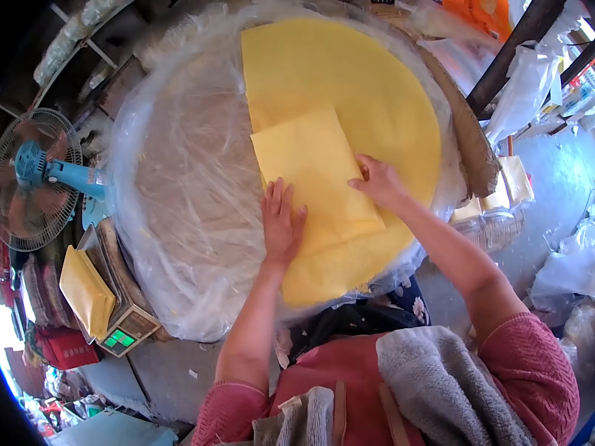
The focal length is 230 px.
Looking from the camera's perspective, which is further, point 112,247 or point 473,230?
point 473,230

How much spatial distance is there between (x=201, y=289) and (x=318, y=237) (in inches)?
10.78

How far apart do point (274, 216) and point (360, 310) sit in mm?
238

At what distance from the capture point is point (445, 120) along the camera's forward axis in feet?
1.33

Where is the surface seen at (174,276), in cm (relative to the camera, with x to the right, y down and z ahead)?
(-28.8, 12.1, 46.6)

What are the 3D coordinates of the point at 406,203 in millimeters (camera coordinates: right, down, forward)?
(170, -31, 332)

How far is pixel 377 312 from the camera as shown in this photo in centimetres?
37.8

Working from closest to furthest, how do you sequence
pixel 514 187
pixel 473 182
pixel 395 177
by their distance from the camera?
pixel 395 177 → pixel 473 182 → pixel 514 187

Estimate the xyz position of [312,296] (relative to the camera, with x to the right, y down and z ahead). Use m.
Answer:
(0.028, 0.145, 0.438)

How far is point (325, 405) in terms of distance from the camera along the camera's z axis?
15.0 cm

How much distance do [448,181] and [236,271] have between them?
0.49m

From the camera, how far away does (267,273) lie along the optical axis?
0.40m

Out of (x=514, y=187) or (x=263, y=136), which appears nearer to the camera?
(x=263, y=136)

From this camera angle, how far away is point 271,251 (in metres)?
0.43

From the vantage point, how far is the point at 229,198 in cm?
49.6

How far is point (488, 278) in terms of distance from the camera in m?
0.23

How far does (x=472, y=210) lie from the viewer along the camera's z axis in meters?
0.64

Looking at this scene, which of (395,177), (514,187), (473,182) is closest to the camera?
(395,177)

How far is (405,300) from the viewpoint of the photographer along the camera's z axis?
426mm

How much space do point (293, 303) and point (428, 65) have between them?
64.8 cm

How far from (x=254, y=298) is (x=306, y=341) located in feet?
0.60

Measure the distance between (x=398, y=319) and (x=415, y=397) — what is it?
0.819ft
